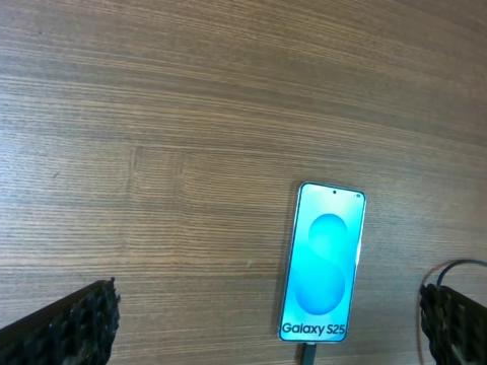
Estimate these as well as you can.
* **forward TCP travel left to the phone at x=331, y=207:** 19.7 cm.
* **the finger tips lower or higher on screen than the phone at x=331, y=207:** Lower.
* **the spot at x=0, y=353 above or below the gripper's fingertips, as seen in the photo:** Below.
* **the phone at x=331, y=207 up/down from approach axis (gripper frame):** Down by 8.4 cm.
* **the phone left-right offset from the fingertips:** Right by 5.1 cm.
